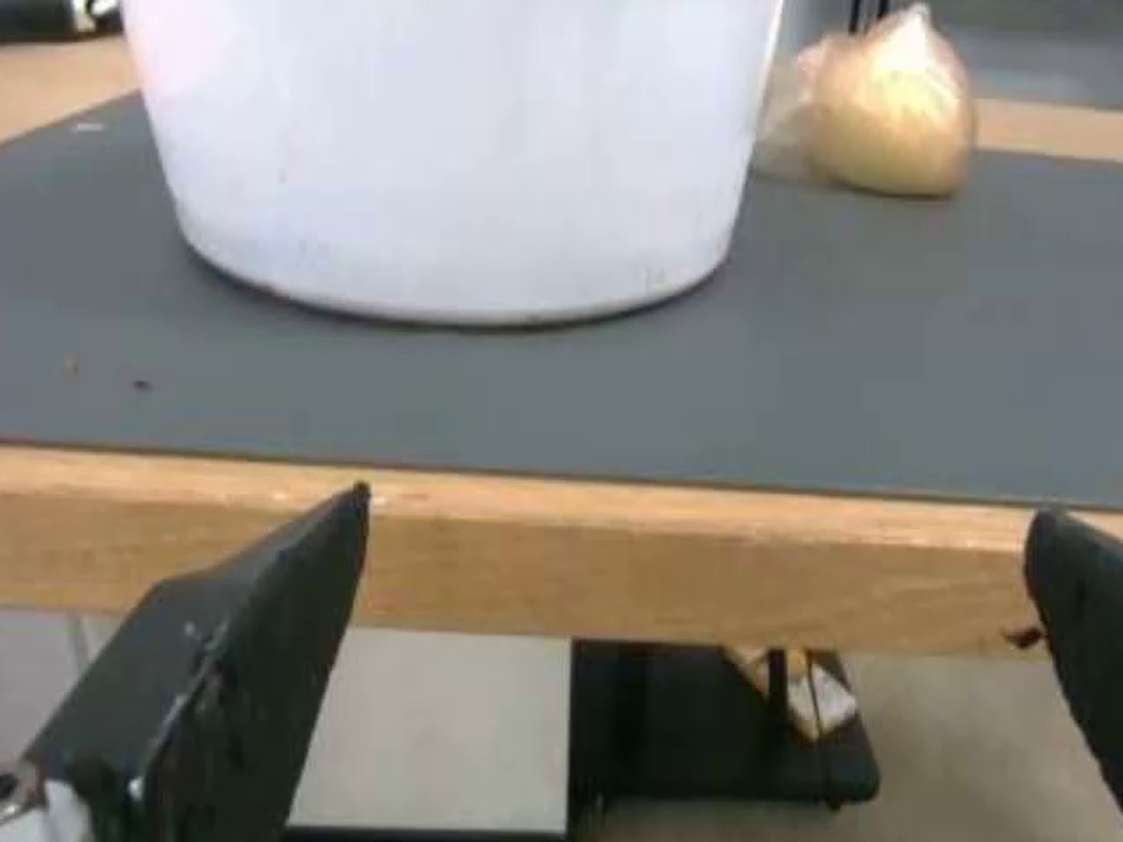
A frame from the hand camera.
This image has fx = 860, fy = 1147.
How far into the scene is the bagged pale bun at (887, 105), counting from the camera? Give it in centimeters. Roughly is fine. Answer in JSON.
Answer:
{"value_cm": 39}
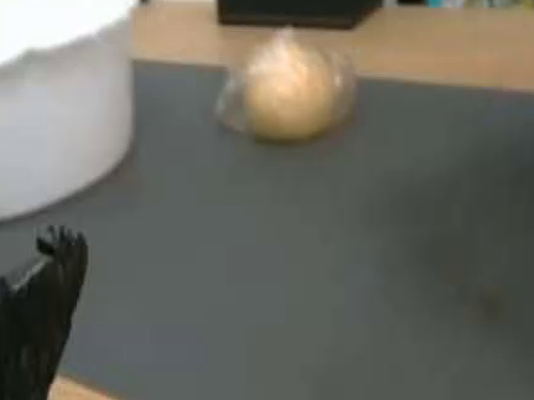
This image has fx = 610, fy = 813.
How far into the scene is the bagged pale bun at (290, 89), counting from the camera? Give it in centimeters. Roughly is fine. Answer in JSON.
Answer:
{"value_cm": 49}
